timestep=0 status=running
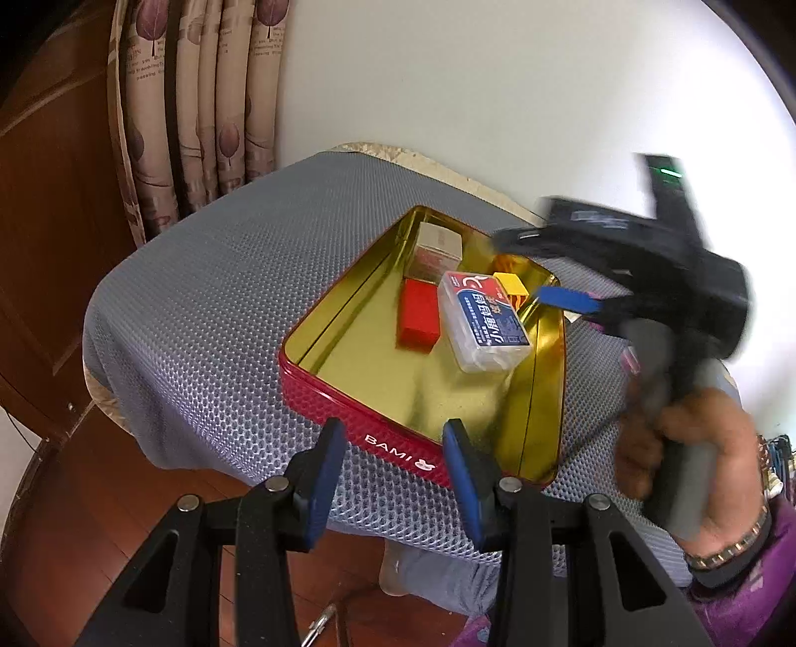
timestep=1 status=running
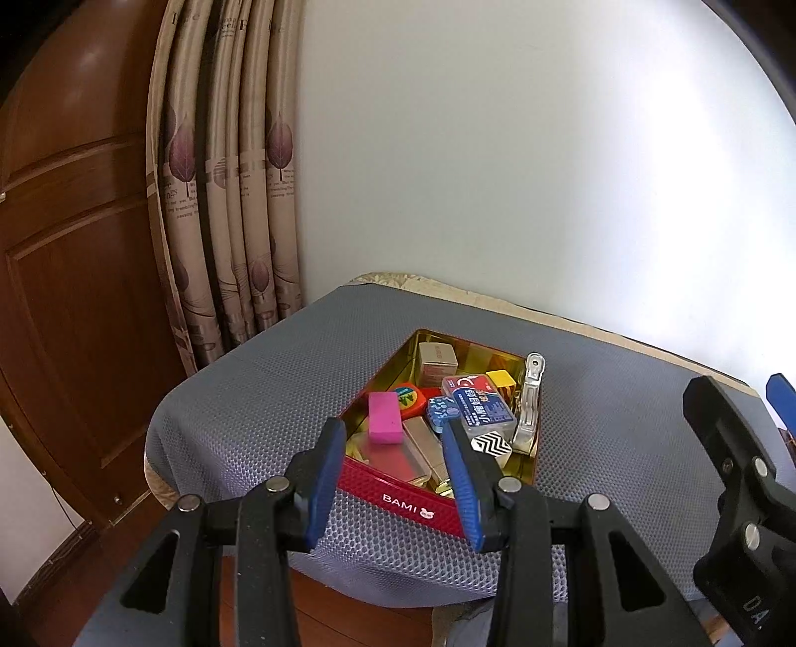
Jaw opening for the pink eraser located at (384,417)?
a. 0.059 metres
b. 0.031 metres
b.
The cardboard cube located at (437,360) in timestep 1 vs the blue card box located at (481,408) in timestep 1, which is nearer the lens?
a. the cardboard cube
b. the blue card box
b.
